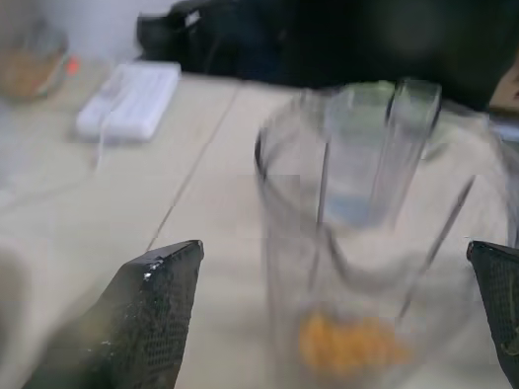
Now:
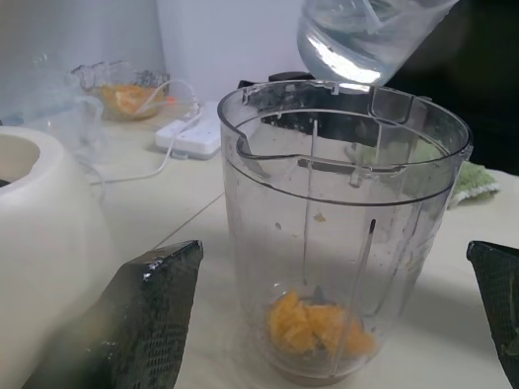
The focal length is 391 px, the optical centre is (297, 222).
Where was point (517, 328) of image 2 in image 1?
on the gripper
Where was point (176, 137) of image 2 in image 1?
[106, 121]
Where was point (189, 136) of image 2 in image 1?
[121, 116]
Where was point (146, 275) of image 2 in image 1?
on the gripper
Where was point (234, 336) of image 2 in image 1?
[268, 367]
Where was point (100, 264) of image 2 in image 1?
hidden
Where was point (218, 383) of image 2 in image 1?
out of view
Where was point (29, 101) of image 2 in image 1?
out of view
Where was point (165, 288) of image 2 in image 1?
on the gripper
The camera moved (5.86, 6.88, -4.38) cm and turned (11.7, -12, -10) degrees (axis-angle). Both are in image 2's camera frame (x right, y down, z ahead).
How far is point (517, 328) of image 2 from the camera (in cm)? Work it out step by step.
Same point in image 1: it moves with the camera, so can't triangulate
Estimated depth ~ 7.6 cm
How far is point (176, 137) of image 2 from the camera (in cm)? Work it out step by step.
Same point in image 1: (106, 121)
Lens distortion: small
Corrected for the turn = (106, 121) rotated by (-11.7, 12, 10) degrees = (215, 185)
Parallax in y = 185 - 137 = 48 px
Pixels from centre = 185 - 222 = -37 px
Depth = (focal length * move down - pixels from centre * move ahead) / parallax = (391 * 6.88 - (-37) * (-4.38)) / 48 = (2690.08 - 162.06) / 48 = 2528.02 / 48 = 52.7 cm
